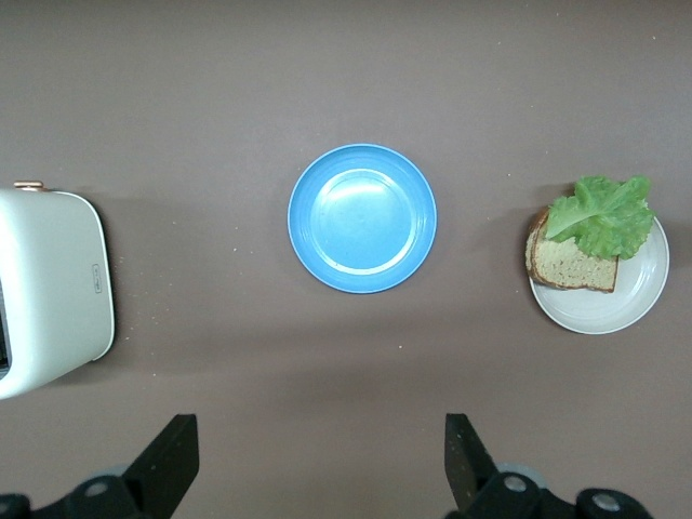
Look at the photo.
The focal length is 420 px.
In the photo, the blue plate seen at (361, 208) appears, relative to the white toaster, more to the right.
The blue plate seen at (361, 208) is the target; the vertical direction the white toaster needs to travel in the image is up.
